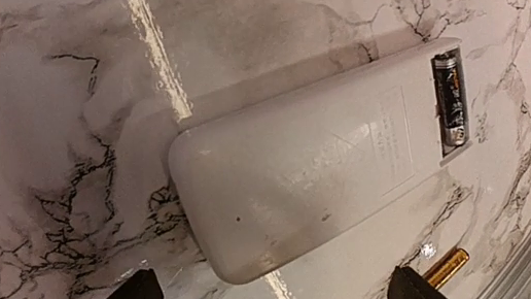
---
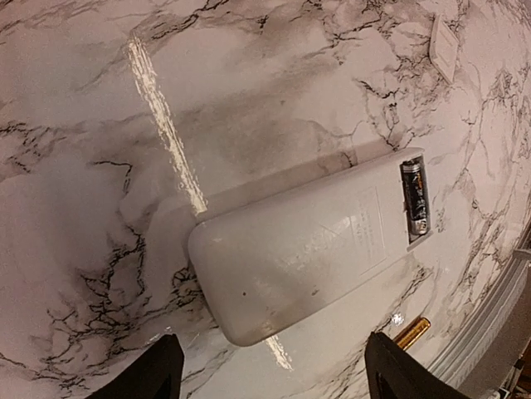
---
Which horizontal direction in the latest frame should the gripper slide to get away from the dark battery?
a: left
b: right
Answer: a
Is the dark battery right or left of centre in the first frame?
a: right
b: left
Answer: a
